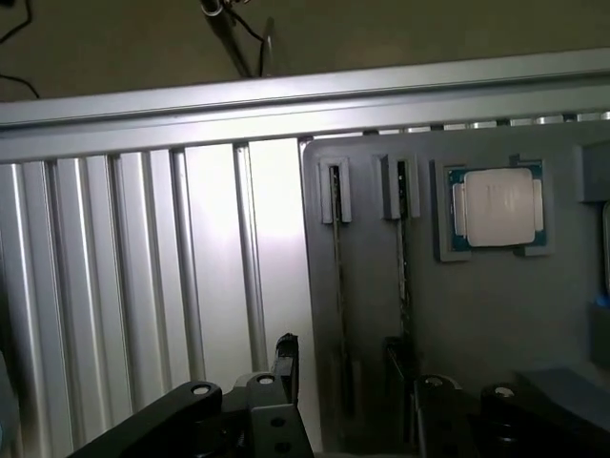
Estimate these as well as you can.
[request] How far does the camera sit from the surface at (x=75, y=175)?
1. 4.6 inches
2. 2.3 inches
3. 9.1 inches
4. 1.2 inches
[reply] 3
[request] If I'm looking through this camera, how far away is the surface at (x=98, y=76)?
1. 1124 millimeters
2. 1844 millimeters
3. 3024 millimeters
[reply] 1
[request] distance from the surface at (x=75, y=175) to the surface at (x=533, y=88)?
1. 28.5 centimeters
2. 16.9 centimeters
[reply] 1
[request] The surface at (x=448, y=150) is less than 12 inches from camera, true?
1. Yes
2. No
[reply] 1
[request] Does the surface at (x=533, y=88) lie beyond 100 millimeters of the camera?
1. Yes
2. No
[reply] 1
